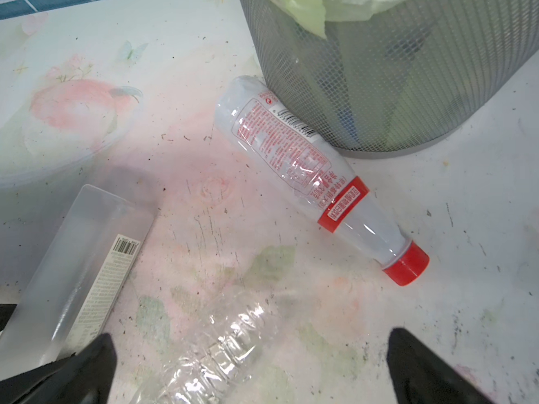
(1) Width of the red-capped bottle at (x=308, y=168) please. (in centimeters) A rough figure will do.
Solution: 5 cm
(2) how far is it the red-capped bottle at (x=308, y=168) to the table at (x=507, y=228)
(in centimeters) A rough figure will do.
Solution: 16 cm
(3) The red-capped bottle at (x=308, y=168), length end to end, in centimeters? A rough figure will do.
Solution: 20 cm
